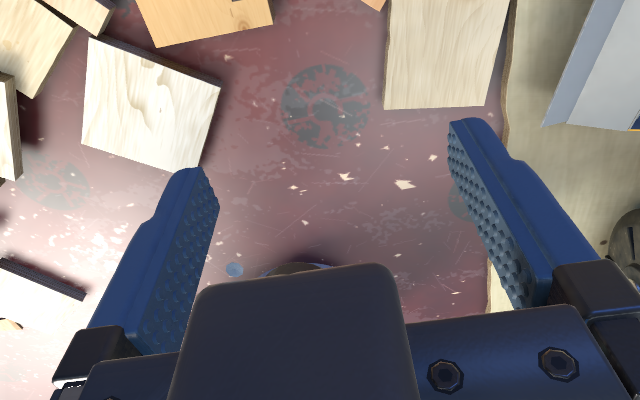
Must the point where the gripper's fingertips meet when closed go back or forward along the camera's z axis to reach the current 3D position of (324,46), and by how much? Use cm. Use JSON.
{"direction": "forward", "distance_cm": 14.9}

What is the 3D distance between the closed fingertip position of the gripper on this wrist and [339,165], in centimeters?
21.4

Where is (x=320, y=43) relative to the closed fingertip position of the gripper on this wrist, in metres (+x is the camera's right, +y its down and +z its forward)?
(-0.002, -0.098, 0.148)

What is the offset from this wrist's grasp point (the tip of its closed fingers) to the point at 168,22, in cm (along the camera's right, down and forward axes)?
(-9.6, -10.0, 11.9)

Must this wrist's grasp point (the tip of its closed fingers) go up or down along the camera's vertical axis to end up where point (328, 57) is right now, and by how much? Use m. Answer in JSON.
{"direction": "up", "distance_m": 0.091}

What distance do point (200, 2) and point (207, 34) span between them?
0.019 metres

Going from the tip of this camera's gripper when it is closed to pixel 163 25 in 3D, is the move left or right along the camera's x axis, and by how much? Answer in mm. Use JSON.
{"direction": "left", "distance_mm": 100}

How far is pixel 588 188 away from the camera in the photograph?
13.55 inches

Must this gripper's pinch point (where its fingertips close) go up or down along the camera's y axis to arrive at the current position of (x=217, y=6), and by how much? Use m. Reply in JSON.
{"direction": "up", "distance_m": 0.107}

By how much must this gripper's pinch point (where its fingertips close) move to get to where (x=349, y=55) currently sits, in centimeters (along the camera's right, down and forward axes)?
(1.9, -9.2, 15.3)

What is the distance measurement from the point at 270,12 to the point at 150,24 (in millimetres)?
75

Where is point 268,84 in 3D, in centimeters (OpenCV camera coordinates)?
(-3.8, -8.5, 29.4)

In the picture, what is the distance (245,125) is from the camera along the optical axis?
31.5 centimetres

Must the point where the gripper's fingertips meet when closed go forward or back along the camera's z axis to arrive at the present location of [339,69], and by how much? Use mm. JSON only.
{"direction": "forward", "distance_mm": 160}

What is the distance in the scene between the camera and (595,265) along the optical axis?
0.068m

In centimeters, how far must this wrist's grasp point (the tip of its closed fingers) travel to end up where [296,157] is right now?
20.9

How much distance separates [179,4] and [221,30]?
2.8 centimetres

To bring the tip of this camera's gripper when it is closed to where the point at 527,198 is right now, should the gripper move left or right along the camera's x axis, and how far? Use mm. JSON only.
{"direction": "right", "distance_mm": 43}

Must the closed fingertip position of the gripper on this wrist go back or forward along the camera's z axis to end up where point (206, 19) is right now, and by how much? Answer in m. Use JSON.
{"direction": "forward", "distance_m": 0.118}

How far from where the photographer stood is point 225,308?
0.046 metres
